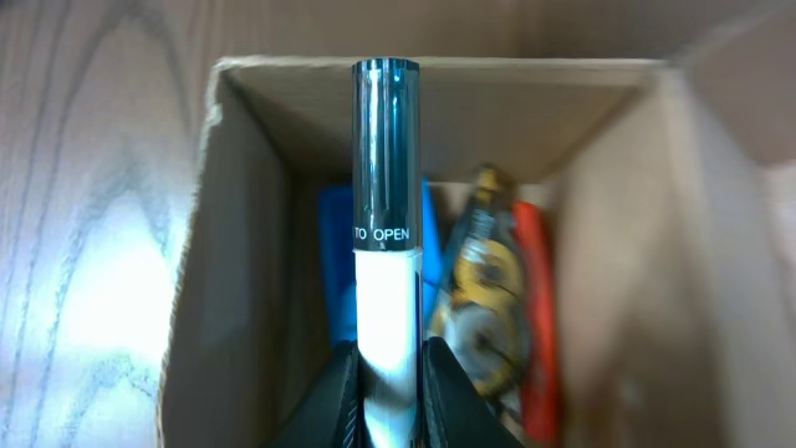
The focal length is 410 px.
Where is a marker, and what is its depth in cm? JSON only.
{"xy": [388, 212], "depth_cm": 8.0}
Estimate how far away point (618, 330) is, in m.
0.14
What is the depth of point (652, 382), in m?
0.12
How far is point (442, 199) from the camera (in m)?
0.20
